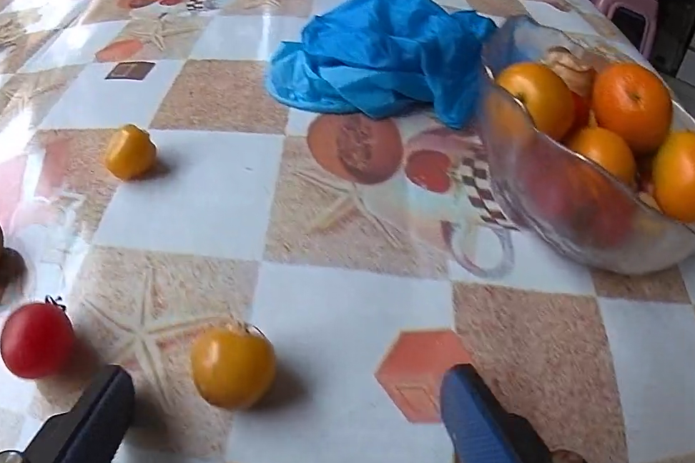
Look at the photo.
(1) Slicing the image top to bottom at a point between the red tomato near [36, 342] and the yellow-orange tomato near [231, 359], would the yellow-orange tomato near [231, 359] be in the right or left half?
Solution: right
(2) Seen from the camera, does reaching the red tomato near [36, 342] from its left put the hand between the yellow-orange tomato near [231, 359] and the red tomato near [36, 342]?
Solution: no
